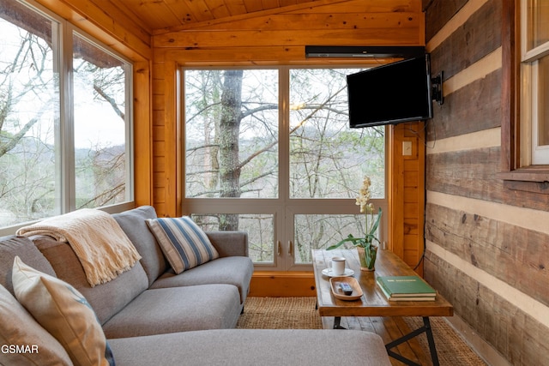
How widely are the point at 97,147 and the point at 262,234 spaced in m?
1.59

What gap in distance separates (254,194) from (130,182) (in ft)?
3.68

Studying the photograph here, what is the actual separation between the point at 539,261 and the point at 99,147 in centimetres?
284

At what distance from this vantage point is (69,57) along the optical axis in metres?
2.25

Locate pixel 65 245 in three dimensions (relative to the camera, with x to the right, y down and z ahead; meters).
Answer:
(-0.98, 0.29, 1.60)

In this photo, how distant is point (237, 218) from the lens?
3260 millimetres

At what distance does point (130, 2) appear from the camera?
2.66 metres

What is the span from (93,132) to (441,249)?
2.81m

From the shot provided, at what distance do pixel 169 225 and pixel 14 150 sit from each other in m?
1.01

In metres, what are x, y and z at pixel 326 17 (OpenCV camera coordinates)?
(0.47, -1.49, 3.07)

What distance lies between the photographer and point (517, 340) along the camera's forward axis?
5.72 feet

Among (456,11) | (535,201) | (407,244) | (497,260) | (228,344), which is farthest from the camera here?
(407,244)

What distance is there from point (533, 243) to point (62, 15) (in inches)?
118

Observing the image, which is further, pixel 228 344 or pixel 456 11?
pixel 456 11

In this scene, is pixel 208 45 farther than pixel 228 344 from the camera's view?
Yes

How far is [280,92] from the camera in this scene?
3.20 m

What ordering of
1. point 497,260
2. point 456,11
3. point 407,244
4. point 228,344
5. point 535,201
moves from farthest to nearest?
point 407,244
point 456,11
point 497,260
point 535,201
point 228,344

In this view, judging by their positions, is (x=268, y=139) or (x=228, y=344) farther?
(x=268, y=139)

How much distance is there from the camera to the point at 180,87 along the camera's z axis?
325 cm

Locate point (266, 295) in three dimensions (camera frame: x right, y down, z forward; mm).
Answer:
(-75, 1032, 3141)

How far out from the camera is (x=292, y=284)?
10.3 feet

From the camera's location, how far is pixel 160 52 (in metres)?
3.17

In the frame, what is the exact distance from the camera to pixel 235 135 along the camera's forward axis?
3.26 meters
